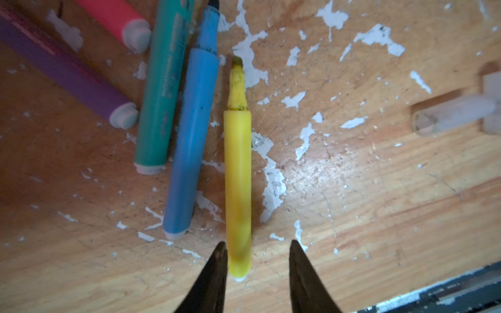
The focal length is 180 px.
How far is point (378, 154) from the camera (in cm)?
11.6
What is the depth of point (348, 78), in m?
0.106
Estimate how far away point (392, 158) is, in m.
0.117
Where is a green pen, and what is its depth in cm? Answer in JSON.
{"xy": [171, 29], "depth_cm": 8.3}
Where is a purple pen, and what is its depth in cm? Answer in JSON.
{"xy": [53, 65], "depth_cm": 8.2}
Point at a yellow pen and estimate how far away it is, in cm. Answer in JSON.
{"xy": [237, 115], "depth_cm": 9.2}
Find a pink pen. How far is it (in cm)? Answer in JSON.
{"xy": [113, 13], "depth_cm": 8.1}
